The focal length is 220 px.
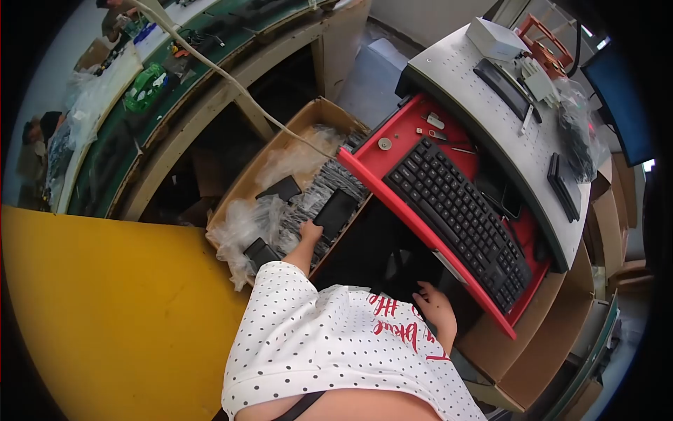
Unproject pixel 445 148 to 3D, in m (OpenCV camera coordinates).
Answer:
(0.243, -0.151, 0.394)

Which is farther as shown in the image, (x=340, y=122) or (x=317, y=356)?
(x=340, y=122)

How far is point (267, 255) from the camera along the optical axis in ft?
2.275

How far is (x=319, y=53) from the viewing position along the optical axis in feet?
2.003

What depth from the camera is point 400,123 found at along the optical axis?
1.326ft

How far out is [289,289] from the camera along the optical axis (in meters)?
0.269

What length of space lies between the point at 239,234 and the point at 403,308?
0.566 meters

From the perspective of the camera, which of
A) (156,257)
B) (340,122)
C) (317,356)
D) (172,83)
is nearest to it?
(317,356)

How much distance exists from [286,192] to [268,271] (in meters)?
0.512

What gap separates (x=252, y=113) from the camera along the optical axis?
0.642 meters

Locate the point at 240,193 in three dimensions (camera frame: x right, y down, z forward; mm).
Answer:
(-330, -93, 727)

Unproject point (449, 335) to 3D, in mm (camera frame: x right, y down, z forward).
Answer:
(230, 226, 329)

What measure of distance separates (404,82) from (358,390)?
50.1 centimetres

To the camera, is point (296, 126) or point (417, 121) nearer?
point (417, 121)

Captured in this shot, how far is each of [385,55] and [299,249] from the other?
1408 mm

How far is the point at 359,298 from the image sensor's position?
355 millimetres

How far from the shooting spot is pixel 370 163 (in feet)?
1.302

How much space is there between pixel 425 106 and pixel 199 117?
58.4 cm

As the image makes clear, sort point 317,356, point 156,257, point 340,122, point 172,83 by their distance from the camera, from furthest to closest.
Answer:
1. point 340,122
2. point 156,257
3. point 172,83
4. point 317,356

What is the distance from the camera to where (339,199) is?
722 millimetres

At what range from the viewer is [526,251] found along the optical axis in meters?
0.363

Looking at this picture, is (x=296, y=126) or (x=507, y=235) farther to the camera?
(x=296, y=126)

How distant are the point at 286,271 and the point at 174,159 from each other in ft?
1.655
